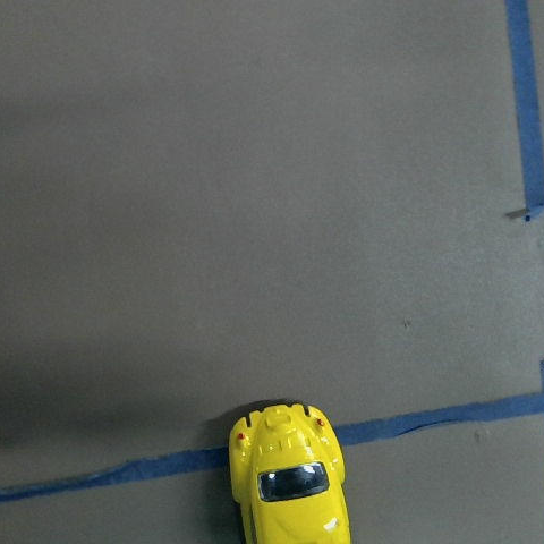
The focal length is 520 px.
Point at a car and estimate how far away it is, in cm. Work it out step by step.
Position in the image: (285, 452)
Opposite edges: (232, 481), (345, 471)
Size in the image = √((345 - 232)² + (481 - 471)²) = 113 px
Real size ≈ 4.4 cm
Distance from the camera = focal length × real size / size in the image = 520 × 4.4 / 113 = 20.2 cm
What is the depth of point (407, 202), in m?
0.221
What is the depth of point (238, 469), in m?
0.202
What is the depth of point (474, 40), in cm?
21.7
